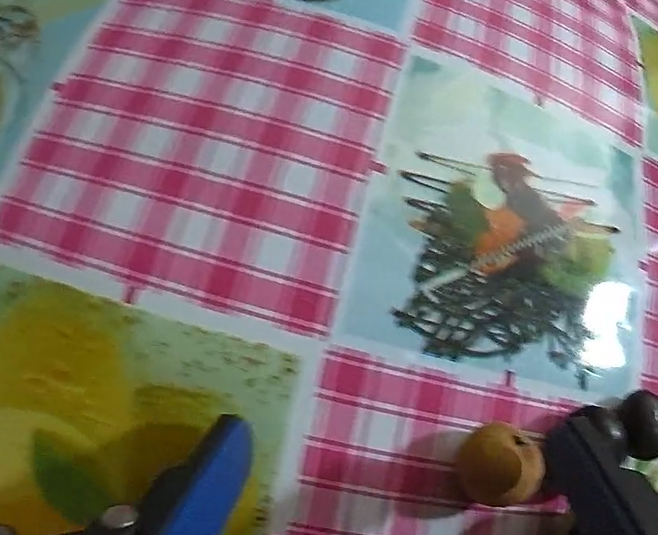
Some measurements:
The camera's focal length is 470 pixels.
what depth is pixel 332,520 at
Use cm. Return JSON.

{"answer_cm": 12.3}

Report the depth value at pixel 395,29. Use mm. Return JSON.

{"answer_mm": 174}

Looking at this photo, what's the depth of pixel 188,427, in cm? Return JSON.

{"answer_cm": 12.4}

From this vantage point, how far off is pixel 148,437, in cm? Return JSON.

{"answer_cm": 12.2}

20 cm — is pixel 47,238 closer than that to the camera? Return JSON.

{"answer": true}

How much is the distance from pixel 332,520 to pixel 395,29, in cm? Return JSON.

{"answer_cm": 17.9}

